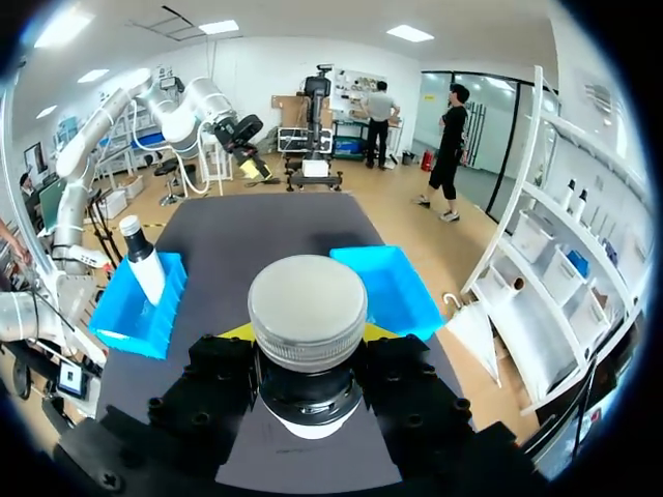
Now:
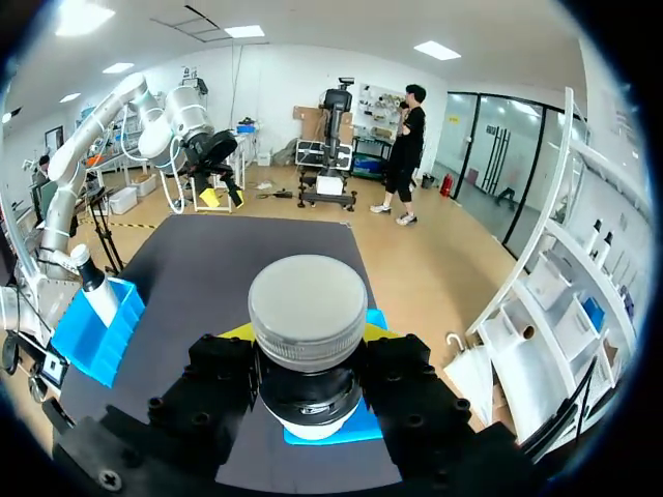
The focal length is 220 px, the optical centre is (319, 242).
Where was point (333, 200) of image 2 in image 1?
[320, 182]
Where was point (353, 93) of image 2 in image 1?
[331, 79]
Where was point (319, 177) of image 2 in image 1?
[305, 161]
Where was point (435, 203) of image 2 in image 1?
[417, 178]
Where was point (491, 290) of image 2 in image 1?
[478, 252]
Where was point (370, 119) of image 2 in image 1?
[347, 102]
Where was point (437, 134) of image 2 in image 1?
[414, 112]
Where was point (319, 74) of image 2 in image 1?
[294, 62]
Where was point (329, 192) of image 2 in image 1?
[316, 174]
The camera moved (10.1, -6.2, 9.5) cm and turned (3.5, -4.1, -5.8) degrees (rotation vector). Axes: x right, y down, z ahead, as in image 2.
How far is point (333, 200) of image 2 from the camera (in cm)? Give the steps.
In image 1: (320, 182)
Lens distortion: small
With the camera's turn undone = (320, 182) rotated by (-3.5, 4.1, 5.8) degrees = (341, 197)
Parallax in x = 341 - 333 = 8 px, too small to triangulate
Depth ≈ 250.9 cm
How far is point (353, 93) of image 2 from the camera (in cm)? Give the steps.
In image 1: (331, 79)
Lens distortion: too large to triangulate
Depth ≈ 343.4 cm
